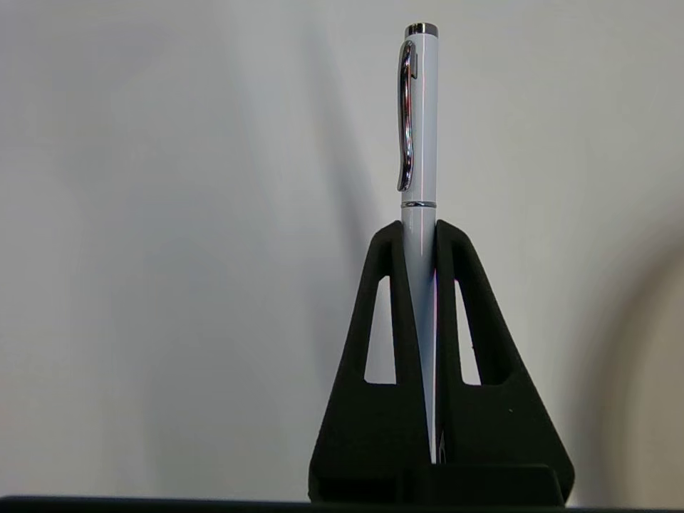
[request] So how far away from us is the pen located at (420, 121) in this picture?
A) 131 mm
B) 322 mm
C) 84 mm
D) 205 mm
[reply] A) 131 mm
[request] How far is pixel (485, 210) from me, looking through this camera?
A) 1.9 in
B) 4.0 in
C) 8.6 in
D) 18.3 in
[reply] C) 8.6 in
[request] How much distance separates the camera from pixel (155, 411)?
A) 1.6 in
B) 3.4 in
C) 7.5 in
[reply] C) 7.5 in
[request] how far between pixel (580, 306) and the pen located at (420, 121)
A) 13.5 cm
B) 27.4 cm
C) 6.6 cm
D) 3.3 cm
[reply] A) 13.5 cm
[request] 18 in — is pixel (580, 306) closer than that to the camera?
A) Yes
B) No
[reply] A) Yes
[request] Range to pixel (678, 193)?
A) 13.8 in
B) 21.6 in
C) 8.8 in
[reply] C) 8.8 in
